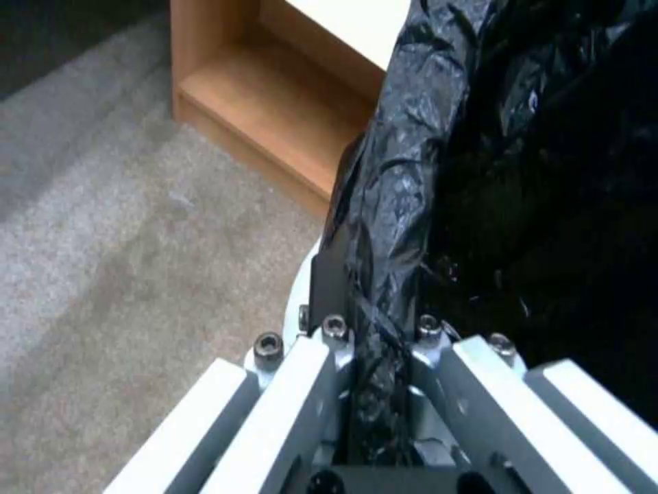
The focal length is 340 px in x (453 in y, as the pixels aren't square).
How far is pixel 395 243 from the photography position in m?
0.099

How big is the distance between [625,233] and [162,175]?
639 mm

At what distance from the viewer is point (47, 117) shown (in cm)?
59.2

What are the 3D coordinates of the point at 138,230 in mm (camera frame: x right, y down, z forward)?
(-311, -19, 547)

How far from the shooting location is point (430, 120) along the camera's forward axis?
0.356 feet

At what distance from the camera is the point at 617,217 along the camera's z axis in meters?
0.182

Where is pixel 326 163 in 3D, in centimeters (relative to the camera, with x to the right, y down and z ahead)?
(-0.2, -12.2, 66.0)

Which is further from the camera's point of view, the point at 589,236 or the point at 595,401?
the point at 589,236

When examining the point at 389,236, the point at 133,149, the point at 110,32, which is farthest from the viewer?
the point at 110,32

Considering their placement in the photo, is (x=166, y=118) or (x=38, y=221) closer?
(x=38, y=221)

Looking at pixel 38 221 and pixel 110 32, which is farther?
pixel 110 32

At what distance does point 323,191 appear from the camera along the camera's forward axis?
623 millimetres

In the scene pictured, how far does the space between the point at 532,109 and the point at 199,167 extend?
59.1cm

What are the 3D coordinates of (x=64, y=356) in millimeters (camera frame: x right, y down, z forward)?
(-344, 108, 435)

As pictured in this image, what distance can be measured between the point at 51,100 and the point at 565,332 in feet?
2.642

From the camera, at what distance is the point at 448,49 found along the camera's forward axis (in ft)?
0.370

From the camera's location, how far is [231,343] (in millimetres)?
511

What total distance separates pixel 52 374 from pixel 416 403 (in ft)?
1.658

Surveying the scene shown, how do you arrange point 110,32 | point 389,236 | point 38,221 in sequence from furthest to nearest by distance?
point 110,32 → point 38,221 → point 389,236

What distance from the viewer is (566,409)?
0.233 feet

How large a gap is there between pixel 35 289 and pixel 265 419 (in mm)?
555

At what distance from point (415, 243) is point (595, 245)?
156 millimetres

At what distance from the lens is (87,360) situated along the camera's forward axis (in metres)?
0.442
